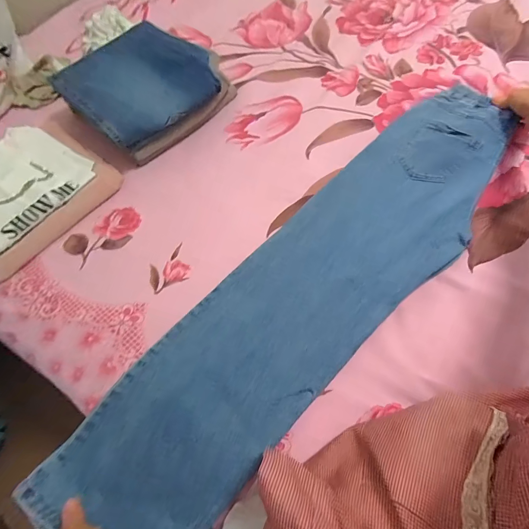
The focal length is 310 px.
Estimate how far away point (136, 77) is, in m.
0.582
